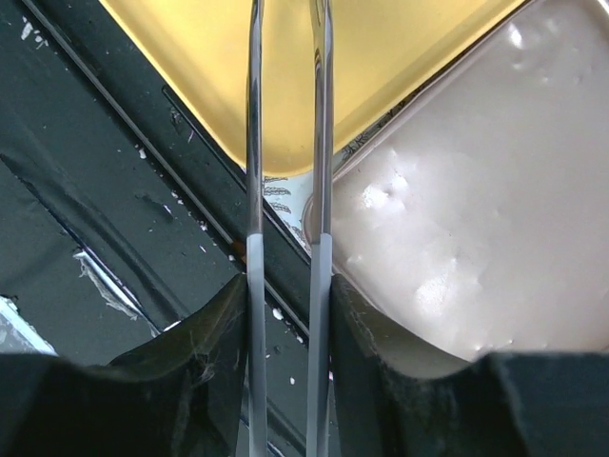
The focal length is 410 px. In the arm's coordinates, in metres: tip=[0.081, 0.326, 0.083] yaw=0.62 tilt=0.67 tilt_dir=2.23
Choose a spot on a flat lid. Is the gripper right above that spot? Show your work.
Flat lid: at (502, 190)
Where the gripper would land: (295, 238)
Error right in the image: about 0.108 m
Error up in the image: about 0.025 m
Image right, in the arm's axes = (cos(yaw), sin(yaw)) = (cos(0.62), sin(0.62)) = (0.814, 0.581)
Image up, in the arm's axes = (-sin(yaw), cos(yaw)) = (-0.581, 0.814)
Move = error right * image right + error up * image up = 0.108 * (0.814, 0.581) + 0.025 * (-0.581, 0.814) = (0.073, 0.083) m
Goal = tip + move = (0.081, 0.326) + (0.073, 0.083) = (0.154, 0.409) m
Length of the move = sqrt(0.073^2 + 0.083^2) = 0.111 m
Lined up (within 0.02 m)? 0.111 >= 0.02, so no
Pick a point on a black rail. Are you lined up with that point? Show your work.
Black rail: at (74, 190)
Where the gripper would land: (295, 238)
Error right in the image: about -0.118 m
Error up in the image: about 0.027 m
Image right, in the arm's axes = (cos(yaw), sin(yaw)) = (cos(0.62), sin(0.62)) = (0.814, 0.581)
Image up, in the arm's axes = (-sin(yaw), cos(yaw)) = (-0.581, 0.814)
Move = error right * image right + error up * image up = -0.118 * (0.814, 0.581) + 0.027 * (-0.581, 0.814) = (-0.112, -0.047) m
Goal = tip + move = (0.081, 0.326) + (-0.112, -0.047) = (-0.031, 0.279) m
Length of the move = sqrt((-0.112)^2 + (-0.047)^2) = 0.121 m
Lined up (within 0.02 m)? 0.121 >= 0.02, so no
